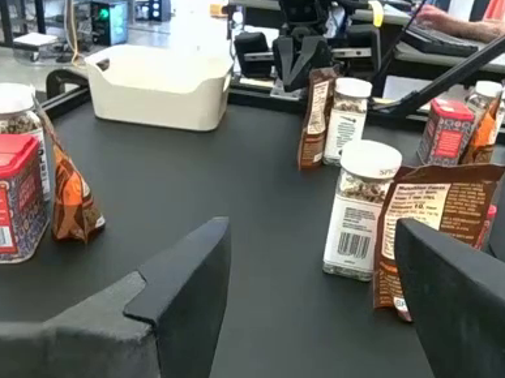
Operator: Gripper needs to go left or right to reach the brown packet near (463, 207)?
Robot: Right
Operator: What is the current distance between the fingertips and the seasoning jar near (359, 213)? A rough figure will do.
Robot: Approximately 22 cm
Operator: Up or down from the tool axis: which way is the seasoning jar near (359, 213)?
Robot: Down
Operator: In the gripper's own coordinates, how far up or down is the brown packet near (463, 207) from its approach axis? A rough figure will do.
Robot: 7 cm down
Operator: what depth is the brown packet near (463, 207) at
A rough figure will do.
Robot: Approximately 29 cm
